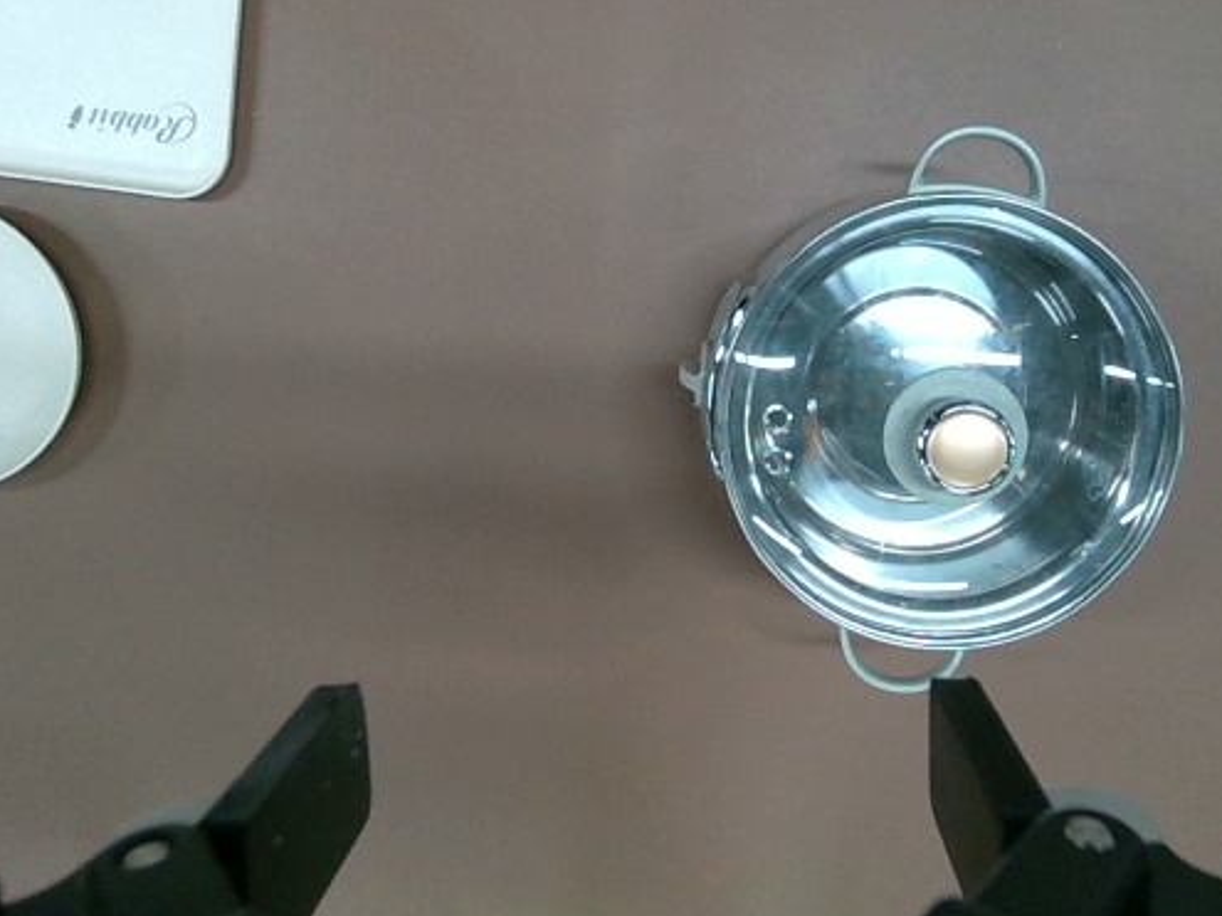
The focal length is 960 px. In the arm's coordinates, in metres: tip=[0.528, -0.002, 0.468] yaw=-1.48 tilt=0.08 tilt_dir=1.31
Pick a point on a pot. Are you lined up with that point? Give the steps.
Pot: at (939, 388)
Spot straight below the gripper: (732, 402)
Offset right in the picture ~ 0.101 m
Offset up in the picture ~ 0.013 m
Picture right, in the arm's axes = (cos(yaw), sin(yaw)) = (cos(-1.48), sin(-1.48)) = (0.091, -0.996)
Picture up, in the arm's axes = (-sin(yaw), cos(yaw)) = (0.996, 0.091)
Move = offset right * picture right + offset up * picture up = 0.101 * (0.091, -0.996) + 0.013 * (0.996, 0.091) = (0.022, -0.099) m
Goal = tip + move = (0.528, -0.002) + (0.022, -0.099) = (0.550, -0.101) m
Distance to move = sqrt(0.022**2 + (-0.099)**2) = 0.101 m
Lined up (within 0.02 m)? 0.101 >= 0.02, so no
